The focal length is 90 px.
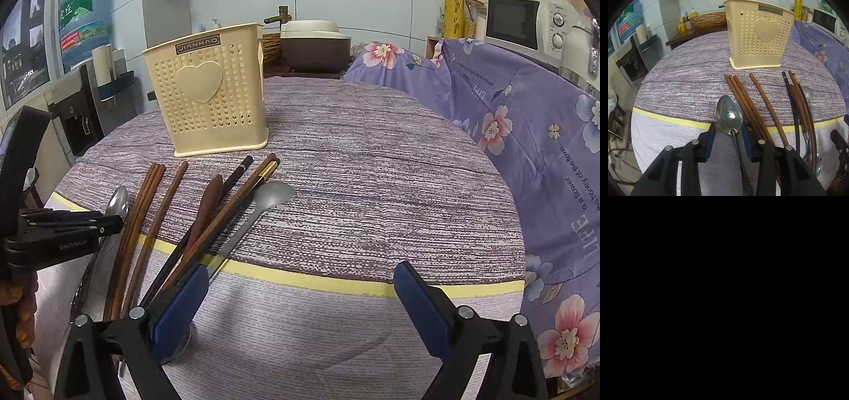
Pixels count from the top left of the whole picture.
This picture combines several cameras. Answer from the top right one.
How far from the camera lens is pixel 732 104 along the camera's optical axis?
132mm

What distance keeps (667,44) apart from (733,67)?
0.761 m

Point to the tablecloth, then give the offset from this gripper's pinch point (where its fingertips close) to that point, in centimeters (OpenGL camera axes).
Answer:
(683,83), offset (-10.0, 7.5, -5.5)

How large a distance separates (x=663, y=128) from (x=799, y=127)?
0.233 meters

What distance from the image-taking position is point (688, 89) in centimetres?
17.6

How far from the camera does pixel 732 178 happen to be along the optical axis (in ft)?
0.286

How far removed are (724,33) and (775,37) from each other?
38.0 cm

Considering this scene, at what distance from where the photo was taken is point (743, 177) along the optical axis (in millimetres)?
85

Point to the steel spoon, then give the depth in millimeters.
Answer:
[729,116], 125 millimeters

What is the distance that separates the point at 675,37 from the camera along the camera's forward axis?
59.3 centimetres

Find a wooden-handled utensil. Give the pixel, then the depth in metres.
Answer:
(797, 104), 0.127 metres

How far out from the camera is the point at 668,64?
0.831ft

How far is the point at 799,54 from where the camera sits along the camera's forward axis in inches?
10.40

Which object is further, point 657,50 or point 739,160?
point 657,50

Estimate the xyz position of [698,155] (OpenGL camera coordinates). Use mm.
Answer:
(-24, -43, -62)

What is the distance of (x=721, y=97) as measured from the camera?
140 mm

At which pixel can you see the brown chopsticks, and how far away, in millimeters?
[743, 96], 152 millimeters

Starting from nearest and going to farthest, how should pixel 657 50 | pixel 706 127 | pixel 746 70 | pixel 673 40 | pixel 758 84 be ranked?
pixel 706 127 → pixel 758 84 → pixel 746 70 → pixel 673 40 → pixel 657 50

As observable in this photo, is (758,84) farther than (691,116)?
Yes

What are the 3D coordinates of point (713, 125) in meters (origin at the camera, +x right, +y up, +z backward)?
(-0.019, -0.029, -0.110)

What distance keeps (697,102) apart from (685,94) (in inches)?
1.49

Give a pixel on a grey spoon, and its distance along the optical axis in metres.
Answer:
(807, 93), 0.155 metres

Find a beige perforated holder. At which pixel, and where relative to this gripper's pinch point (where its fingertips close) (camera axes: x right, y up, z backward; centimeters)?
(758, 37), offset (5.8, 15.7, -1.0)
